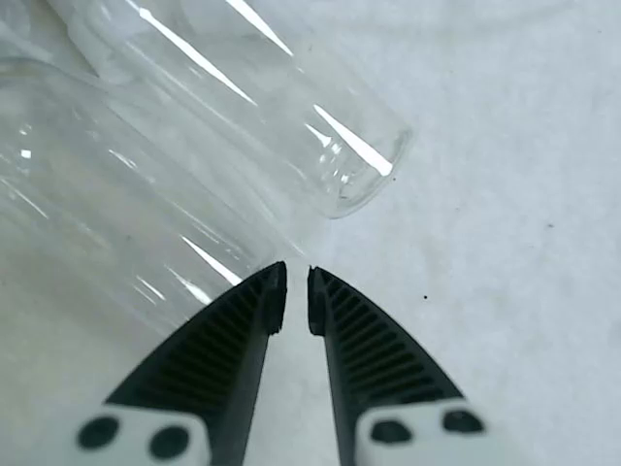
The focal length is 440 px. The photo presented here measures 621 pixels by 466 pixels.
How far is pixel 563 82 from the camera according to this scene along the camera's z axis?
17.6 centimetres

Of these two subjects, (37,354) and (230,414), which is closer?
(230,414)

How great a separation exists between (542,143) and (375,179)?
0.069 m

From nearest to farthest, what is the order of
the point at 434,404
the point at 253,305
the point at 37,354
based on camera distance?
the point at 434,404 → the point at 253,305 → the point at 37,354

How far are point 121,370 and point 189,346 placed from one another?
0.237ft

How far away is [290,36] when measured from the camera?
0.543 ft

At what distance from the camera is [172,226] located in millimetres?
158

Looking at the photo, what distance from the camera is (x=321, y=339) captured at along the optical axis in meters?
0.161

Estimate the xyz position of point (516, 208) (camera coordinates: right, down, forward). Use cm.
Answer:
(7.7, -1.0, 17.1)

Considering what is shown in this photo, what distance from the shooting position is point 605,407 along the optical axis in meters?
0.171

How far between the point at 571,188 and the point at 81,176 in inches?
7.28

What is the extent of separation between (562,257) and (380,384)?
0.387 ft

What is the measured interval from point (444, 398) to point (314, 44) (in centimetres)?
13.4

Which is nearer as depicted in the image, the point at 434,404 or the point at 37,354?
the point at 434,404

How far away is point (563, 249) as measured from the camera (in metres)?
0.172

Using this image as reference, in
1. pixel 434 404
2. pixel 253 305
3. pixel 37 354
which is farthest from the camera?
pixel 37 354

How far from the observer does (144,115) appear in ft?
0.523

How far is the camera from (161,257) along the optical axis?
0.158 meters

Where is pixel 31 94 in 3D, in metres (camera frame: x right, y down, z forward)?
(-0.102, -0.049, 0.155)

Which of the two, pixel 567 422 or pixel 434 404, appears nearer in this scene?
pixel 434 404

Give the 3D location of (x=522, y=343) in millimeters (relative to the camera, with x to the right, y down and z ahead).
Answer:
(78, 42, 169)

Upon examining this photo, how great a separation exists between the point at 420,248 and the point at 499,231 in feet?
0.105

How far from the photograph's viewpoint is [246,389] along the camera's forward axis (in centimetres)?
9.8
